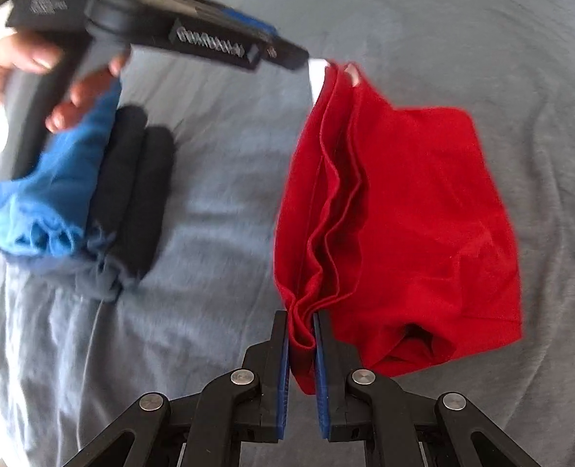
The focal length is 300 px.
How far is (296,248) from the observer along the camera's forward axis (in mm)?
125

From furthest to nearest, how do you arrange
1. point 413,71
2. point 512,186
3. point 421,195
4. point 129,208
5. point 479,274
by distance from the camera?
point 413,71 → point 129,208 → point 512,186 → point 421,195 → point 479,274

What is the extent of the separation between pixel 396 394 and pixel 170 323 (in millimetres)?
189

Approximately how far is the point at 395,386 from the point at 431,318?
61 mm

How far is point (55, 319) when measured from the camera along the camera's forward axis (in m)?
0.25

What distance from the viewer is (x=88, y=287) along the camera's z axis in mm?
241

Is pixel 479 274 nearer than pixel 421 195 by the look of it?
Yes

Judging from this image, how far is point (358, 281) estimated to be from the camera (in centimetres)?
12.7

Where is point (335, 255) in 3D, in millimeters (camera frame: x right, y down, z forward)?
(21, 10, 130)

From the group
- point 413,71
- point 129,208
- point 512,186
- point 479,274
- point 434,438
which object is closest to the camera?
point 434,438

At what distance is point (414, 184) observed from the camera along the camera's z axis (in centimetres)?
15.1

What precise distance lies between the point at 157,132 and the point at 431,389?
324 millimetres

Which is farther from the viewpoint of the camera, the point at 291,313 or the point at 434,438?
the point at 291,313

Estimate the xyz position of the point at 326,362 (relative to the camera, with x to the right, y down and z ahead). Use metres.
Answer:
(0.011, 0.038, 0.081)

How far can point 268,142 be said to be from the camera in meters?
0.26

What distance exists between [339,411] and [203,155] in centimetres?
27.1

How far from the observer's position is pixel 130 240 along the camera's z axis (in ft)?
0.72

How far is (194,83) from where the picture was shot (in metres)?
0.37

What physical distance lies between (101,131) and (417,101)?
281 millimetres

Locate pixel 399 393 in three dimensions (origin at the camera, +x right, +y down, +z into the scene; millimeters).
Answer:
(28, 41, 64)

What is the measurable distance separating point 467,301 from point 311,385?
0.284 ft

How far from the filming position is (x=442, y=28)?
290 millimetres

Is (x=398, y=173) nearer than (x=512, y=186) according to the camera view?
Yes
